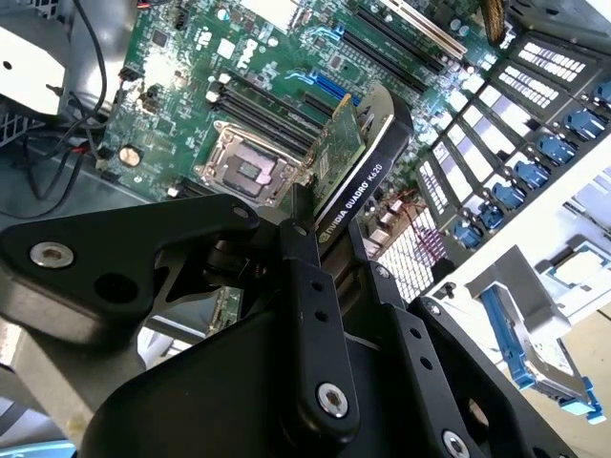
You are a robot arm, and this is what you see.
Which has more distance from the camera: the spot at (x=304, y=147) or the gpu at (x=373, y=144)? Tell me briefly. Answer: The spot at (x=304, y=147) is further away.
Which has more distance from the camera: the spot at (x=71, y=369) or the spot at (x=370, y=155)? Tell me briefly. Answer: The spot at (x=370, y=155) is further away.
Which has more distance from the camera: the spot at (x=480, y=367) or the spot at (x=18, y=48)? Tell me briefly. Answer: The spot at (x=18, y=48) is further away.
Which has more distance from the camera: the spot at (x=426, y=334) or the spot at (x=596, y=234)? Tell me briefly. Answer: The spot at (x=596, y=234) is further away.
